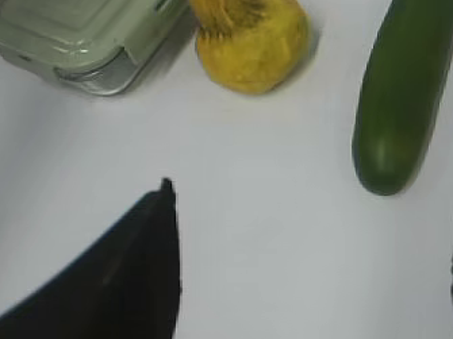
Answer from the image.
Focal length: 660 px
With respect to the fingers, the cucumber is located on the right.
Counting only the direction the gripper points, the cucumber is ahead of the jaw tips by 259 mm.
